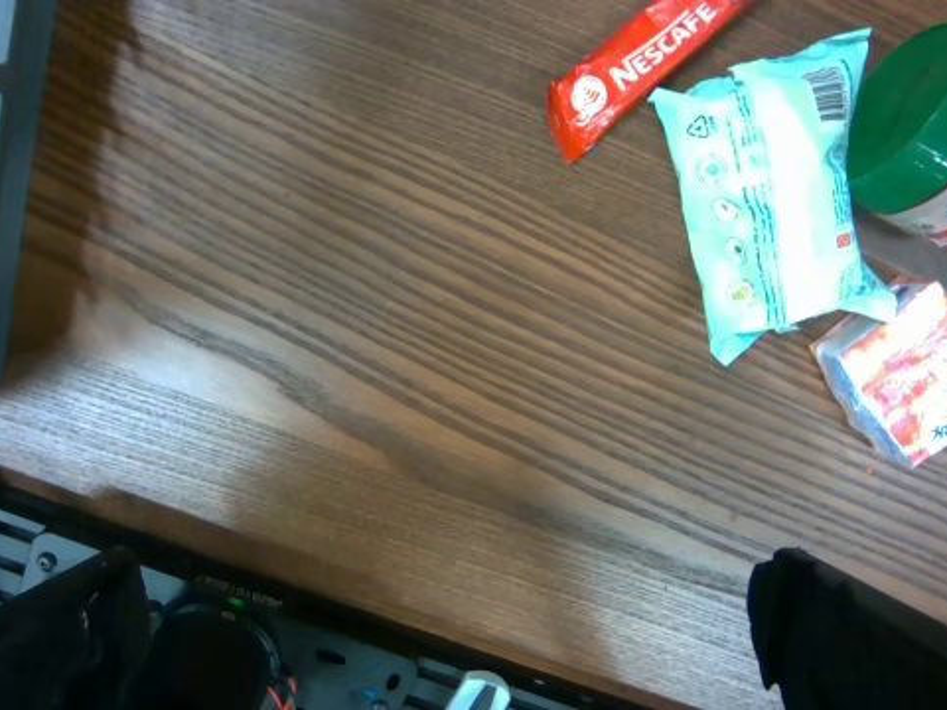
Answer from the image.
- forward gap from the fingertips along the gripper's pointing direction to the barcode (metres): 0.195
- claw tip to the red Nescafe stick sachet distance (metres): 0.234
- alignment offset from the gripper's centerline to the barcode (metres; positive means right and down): (0.142, -0.060)
